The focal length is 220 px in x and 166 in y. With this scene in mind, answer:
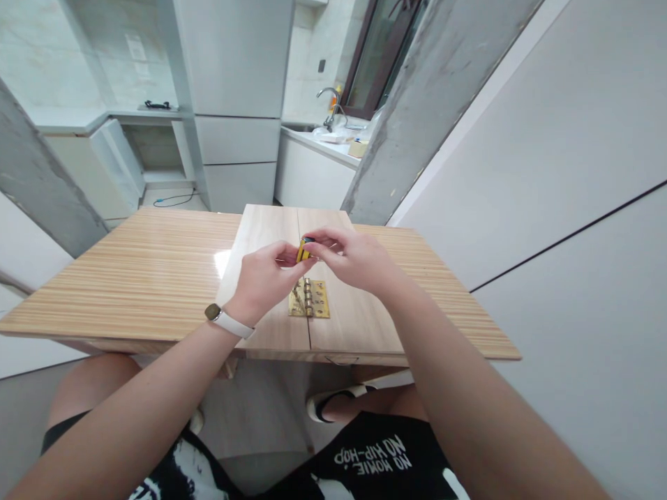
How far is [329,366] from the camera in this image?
1011 mm

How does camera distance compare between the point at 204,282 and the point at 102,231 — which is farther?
the point at 102,231

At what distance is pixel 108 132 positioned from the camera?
1.114m

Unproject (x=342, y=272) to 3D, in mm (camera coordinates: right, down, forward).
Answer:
(10, 35, 273)

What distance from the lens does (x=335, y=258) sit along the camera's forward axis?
279 mm

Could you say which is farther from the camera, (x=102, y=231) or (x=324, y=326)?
(x=102, y=231)

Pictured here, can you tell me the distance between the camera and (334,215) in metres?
0.713

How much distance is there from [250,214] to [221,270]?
0.279 m

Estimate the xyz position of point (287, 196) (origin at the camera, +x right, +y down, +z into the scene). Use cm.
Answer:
(-37.3, -57.8, 173.6)

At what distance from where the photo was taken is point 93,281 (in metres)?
0.331

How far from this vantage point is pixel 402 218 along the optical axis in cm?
83.3

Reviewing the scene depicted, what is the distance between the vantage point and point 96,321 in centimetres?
28.8

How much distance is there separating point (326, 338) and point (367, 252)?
22.1 centimetres

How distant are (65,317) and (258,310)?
35.8cm

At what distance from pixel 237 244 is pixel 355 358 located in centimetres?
41.7

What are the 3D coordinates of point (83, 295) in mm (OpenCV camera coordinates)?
(-454, 113, 311)

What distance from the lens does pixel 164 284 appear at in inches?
14.54

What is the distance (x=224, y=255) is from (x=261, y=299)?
0.871 ft

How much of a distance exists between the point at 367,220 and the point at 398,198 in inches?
7.14

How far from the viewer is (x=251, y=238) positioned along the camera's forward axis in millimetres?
535
